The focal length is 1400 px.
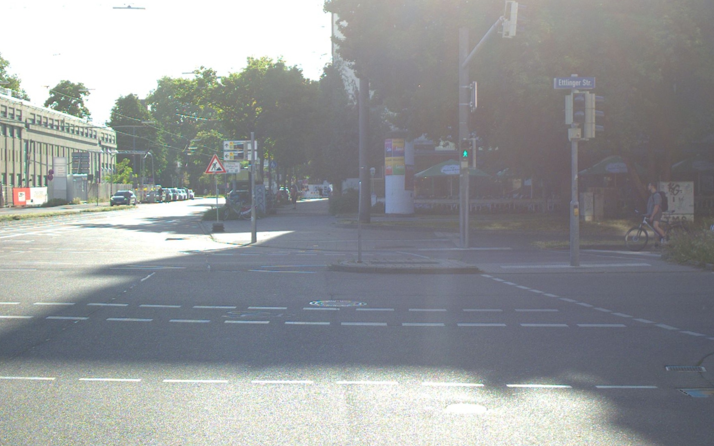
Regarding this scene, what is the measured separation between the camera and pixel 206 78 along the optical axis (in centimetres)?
7827

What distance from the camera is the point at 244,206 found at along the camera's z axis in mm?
66850

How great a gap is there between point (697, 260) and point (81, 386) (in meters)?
16.7

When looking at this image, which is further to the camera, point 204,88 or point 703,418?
point 204,88

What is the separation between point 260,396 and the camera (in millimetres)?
10731

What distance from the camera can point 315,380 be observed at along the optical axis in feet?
38.3

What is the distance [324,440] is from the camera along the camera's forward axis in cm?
897

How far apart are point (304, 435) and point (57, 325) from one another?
7.24 m

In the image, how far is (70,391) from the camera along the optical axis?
10788mm

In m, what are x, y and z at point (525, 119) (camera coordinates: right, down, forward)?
(5.67, -3.47, 47.08)

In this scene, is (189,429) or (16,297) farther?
(16,297)

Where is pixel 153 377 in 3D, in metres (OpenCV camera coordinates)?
(-1.70, 1.29, 11.69)

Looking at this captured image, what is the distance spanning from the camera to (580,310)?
18.3 metres

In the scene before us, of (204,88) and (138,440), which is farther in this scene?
(204,88)

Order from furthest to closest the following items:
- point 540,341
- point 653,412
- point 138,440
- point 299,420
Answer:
point 540,341 > point 653,412 > point 299,420 > point 138,440

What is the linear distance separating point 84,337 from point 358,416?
18.6ft

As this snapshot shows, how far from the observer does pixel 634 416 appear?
10.2 m

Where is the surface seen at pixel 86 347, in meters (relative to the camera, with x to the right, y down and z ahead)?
(-2.66, 1.21, 13.73)

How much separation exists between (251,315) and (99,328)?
98.9 inches

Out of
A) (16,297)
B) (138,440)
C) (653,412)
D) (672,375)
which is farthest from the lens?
(16,297)

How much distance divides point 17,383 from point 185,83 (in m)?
68.7

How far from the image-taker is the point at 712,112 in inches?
1712

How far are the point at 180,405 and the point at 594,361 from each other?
185 inches
